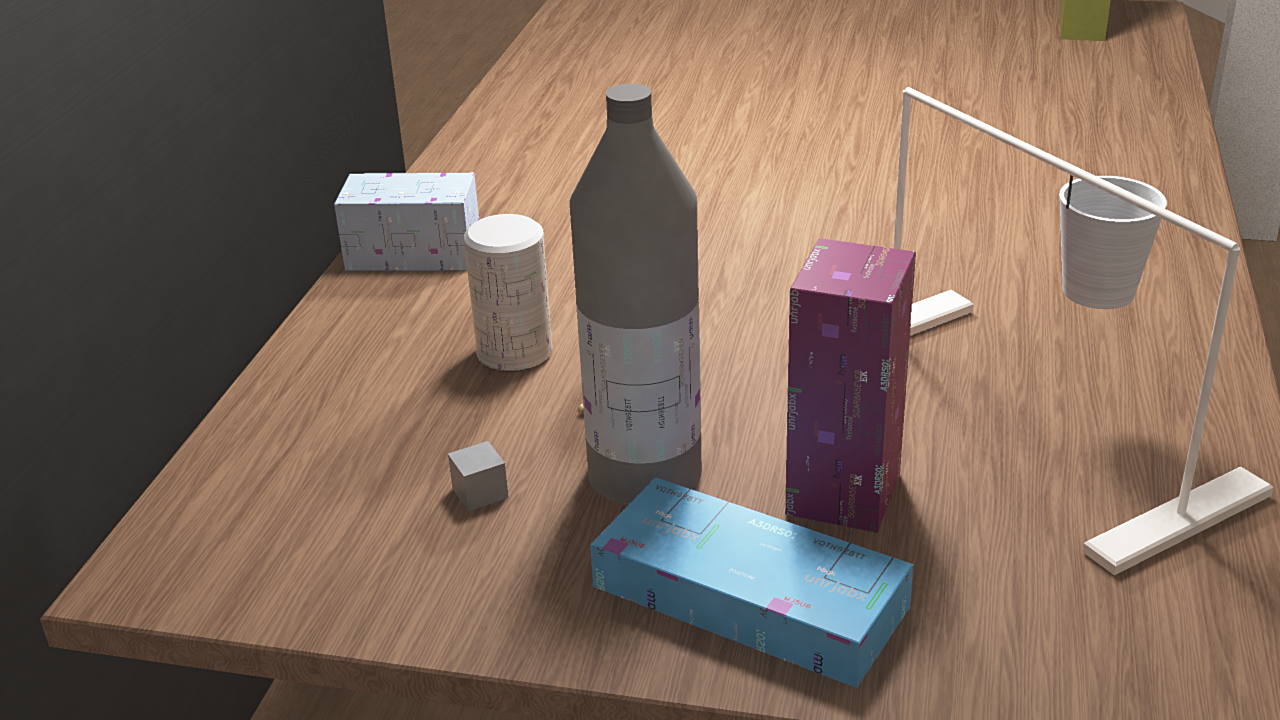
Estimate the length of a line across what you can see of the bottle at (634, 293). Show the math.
True size ≈ 8.5 cm
Edges: (576, 297), (698, 289)
Apparent size = √((698 − 576)² + (297 − 289)²) = 122 px
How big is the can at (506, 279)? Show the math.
True size ≈ 13.4 cm
Edges: (501, 214), (514, 371)
Apparent size = √((514 − 501)² + (371 − 214)²) = 158 px
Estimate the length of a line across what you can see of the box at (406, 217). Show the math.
True size ≈ 9.4 cm
Edges: (406, 173), (406, 270)
Apparent size = 270 − 173 = 97 px
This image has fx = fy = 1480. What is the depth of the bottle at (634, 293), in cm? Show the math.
Distance = focal length × true size ÷ apparent size = 1480 × 8.5 ÷ 122 = 103.1 cm
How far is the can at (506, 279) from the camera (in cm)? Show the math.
Distance = focal length × true size ÷ apparent size = 1480 × 13.4 ÷ 158 = 125.5 cm
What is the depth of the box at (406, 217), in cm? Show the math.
Distance = focal length × true size ÷ apparent size = 1480 × 9.4 ÷ 97 = 143.4 cm
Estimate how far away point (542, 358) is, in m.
1.269
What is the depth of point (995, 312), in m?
1.321
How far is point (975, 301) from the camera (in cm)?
133.9
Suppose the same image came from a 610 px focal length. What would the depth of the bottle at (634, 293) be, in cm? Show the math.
Distance = focal length × true size ÷ apparent size = 610 × 8.5 ÷ 122 = 42.5 cm
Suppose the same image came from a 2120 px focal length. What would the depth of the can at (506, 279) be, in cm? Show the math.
Distance = focal length × true size ÷ apparent size = 2120 × 13.4 ÷ 158 = 179.8 cm
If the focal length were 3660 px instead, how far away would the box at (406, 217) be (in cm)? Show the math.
Distance = focal length × true size ÷ apparent size = 3660 × 9.4 ÷ 97 = 354.7 cm
